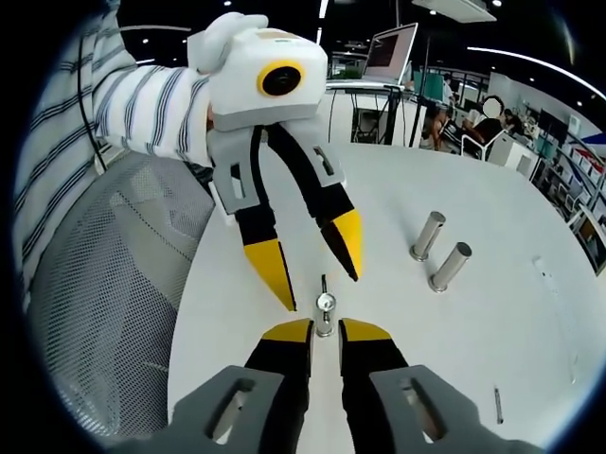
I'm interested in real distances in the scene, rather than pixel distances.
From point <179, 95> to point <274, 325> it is 0.250 m.
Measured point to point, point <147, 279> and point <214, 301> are 0.102 m apart.
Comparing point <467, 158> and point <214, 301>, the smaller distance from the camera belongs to point <214, 301>.
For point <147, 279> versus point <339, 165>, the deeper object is point <147, 279>.
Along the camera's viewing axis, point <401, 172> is 0.393 m out.
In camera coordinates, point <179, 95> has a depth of 0.130 m.
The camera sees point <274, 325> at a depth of 0.175 m.
